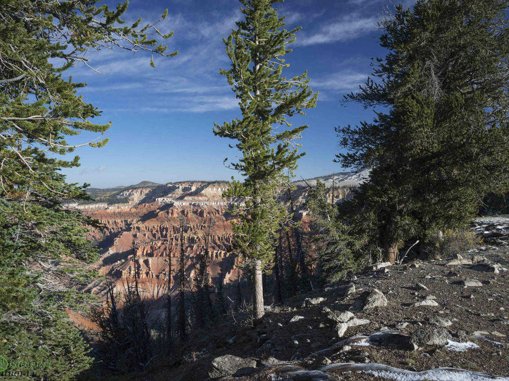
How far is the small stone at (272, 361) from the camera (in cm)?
473.4
